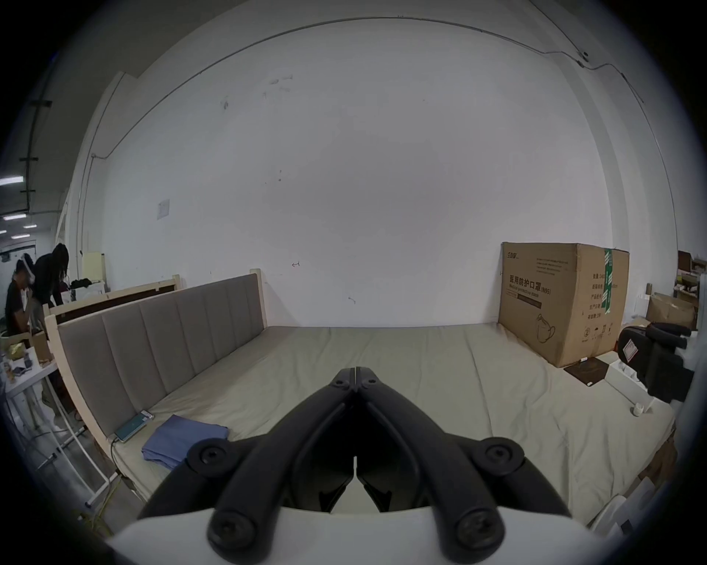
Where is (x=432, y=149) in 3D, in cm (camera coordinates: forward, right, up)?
(100.9, 46.3, 78.6)

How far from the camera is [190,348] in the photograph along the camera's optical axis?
0.650 metres

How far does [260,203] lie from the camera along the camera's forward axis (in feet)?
3.927

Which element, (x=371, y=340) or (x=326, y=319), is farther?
(x=326, y=319)

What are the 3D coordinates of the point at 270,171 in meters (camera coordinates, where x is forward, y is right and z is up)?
(1.153, -0.532, 0.722)

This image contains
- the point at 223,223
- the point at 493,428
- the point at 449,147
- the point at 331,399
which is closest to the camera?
the point at 331,399

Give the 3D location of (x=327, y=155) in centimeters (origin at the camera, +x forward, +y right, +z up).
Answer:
(109.7, -15.7, 76.5)

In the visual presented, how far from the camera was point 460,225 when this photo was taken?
3.505ft

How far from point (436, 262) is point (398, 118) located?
913 millimetres

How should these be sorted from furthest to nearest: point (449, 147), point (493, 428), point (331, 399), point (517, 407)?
point (449, 147) > point (517, 407) > point (493, 428) > point (331, 399)

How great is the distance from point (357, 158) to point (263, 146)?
0.663 meters

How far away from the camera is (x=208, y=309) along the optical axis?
78.0 cm

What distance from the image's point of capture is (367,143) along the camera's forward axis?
1055 millimetres

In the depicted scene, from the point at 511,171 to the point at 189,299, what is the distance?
183.9 cm

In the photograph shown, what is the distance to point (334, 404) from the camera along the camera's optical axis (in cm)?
7.5

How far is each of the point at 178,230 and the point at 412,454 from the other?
6.619ft

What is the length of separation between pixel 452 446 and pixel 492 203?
135.4 cm

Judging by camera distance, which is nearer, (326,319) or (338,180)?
(338,180)

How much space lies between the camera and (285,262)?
1.237m

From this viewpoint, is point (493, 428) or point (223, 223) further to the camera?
point (223, 223)

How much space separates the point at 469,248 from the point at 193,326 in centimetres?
143.4

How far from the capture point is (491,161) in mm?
957

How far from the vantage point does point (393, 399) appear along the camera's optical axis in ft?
0.251
